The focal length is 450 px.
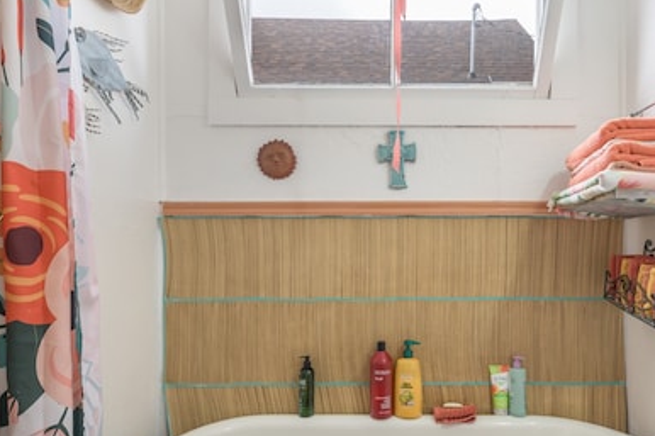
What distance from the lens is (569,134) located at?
5.59 feet

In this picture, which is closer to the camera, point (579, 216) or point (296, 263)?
point (579, 216)

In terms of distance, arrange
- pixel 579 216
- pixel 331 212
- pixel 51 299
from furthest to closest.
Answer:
1. pixel 331 212
2. pixel 579 216
3. pixel 51 299

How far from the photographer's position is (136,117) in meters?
1.72

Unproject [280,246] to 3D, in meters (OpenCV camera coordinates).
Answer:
(-0.17, 0.12, 1.82)

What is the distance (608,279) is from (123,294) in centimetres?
168

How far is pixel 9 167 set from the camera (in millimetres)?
1025

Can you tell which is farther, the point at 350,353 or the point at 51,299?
the point at 350,353

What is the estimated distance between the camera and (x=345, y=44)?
6.21ft

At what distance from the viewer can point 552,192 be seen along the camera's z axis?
1.68 metres

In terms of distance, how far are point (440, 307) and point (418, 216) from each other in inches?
14.6

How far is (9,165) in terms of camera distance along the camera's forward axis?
3.37ft

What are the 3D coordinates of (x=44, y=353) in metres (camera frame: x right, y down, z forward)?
(-0.58, 0.29, 1.03)

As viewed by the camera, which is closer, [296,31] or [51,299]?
[51,299]

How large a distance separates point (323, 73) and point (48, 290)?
1.27 metres

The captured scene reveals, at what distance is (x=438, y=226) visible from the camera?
1.73 metres

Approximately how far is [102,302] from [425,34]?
1520 millimetres

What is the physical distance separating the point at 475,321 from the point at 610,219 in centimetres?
66

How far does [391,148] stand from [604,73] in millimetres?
908

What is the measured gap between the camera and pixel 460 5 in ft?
6.01

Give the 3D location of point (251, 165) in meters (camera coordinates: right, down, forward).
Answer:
(-0.28, -0.20, 1.87)

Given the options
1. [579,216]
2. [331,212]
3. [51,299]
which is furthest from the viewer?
[331,212]

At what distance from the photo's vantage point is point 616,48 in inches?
66.6
